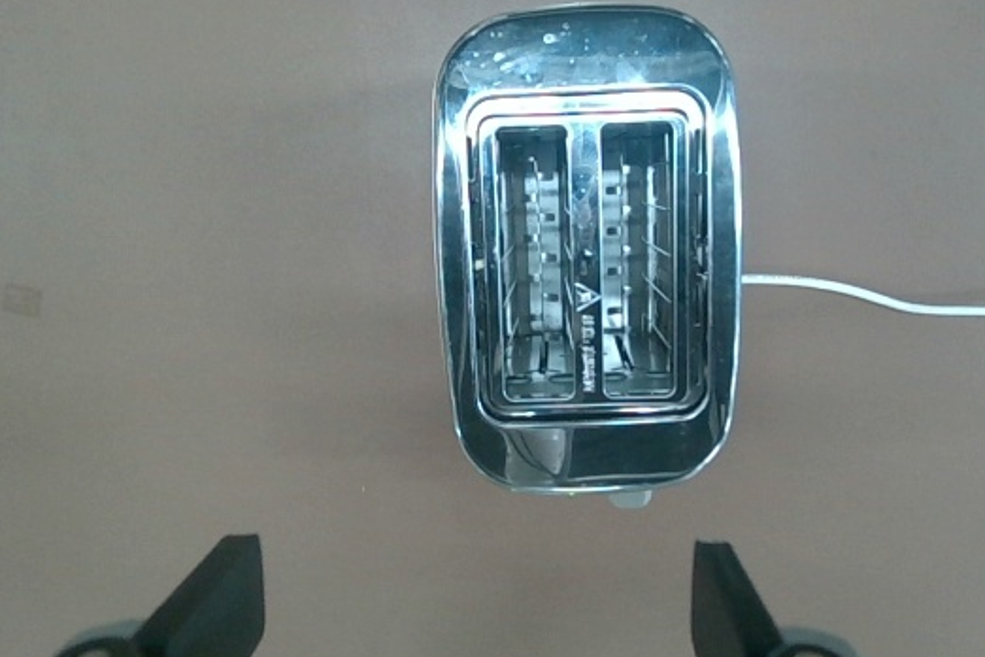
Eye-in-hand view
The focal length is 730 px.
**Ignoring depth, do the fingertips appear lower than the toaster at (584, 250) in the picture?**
Yes.

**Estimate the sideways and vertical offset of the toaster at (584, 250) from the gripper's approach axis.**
38 mm to the right, then 57 mm up.

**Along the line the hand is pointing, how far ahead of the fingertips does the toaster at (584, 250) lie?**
212 mm.

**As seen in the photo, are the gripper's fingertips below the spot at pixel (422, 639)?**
No.

